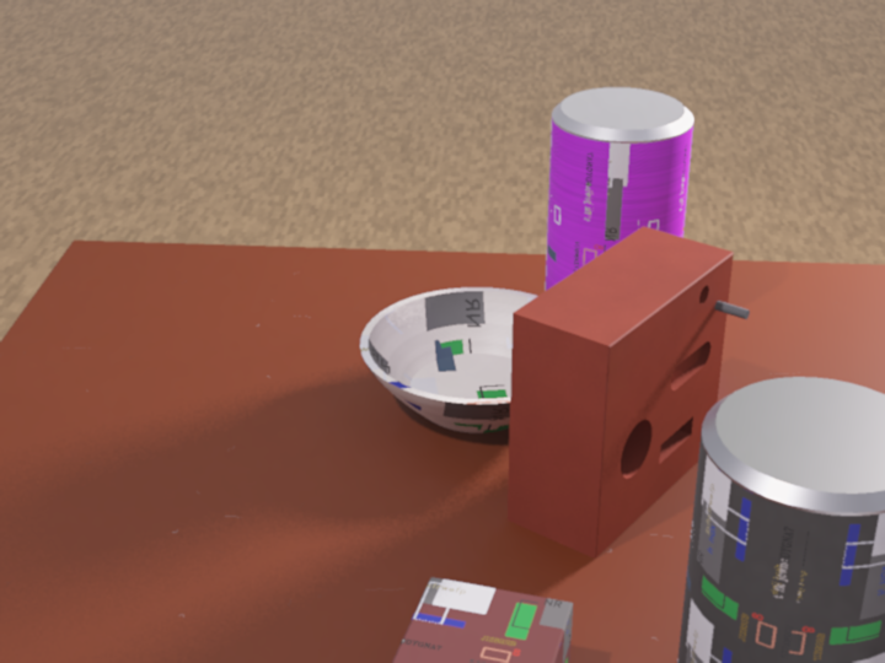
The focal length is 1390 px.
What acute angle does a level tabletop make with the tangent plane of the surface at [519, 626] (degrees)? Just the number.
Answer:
0
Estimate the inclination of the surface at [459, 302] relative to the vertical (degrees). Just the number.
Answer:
30
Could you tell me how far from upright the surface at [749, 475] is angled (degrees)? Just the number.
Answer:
46
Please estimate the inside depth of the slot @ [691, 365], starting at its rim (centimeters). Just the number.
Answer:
0.4
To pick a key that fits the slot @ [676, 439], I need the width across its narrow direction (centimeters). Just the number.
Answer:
1.0
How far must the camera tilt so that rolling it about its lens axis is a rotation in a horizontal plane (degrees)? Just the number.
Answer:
61
